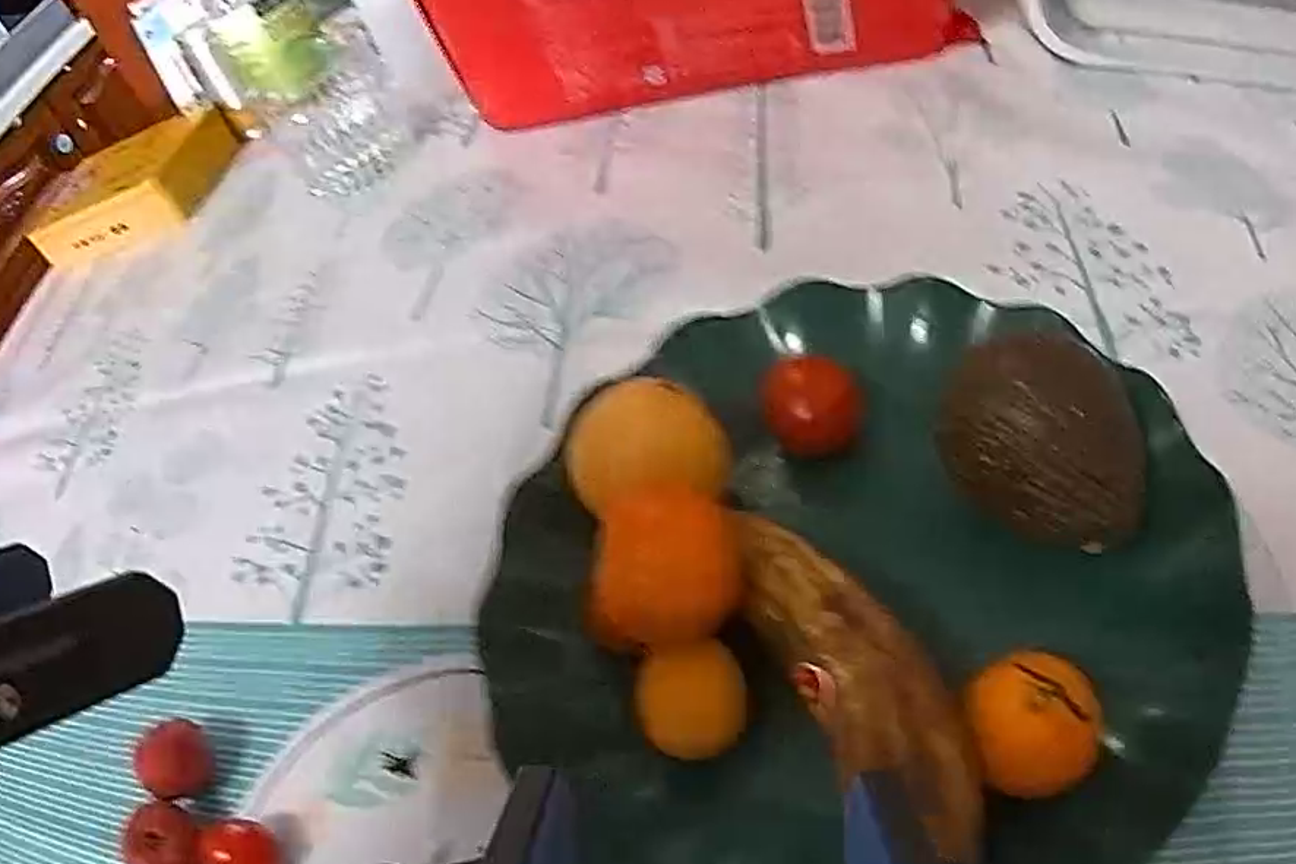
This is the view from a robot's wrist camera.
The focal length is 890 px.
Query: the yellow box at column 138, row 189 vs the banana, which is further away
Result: The yellow box.
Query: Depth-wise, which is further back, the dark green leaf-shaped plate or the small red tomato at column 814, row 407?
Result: The small red tomato.
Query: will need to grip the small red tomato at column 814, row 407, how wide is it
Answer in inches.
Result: About 1.3 in.
